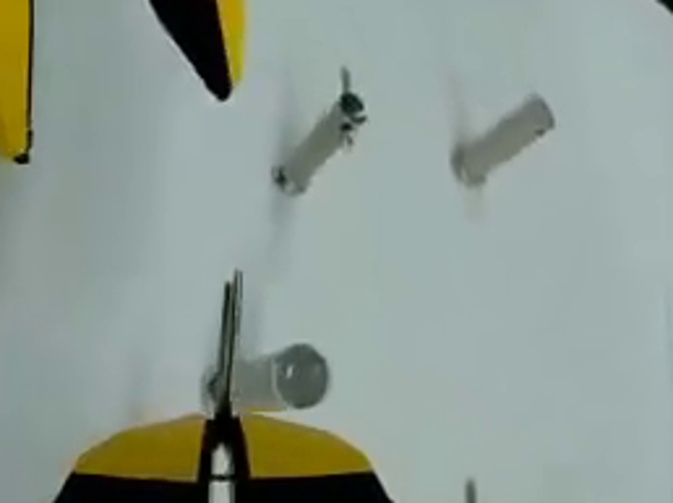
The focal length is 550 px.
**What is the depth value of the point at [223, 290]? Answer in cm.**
22 cm

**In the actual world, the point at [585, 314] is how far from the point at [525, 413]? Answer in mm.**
86 mm

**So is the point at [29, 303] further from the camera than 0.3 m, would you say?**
Nope

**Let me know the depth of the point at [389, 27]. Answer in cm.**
33 cm

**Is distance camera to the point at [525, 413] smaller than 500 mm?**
Yep

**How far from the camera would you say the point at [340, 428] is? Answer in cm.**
23 cm

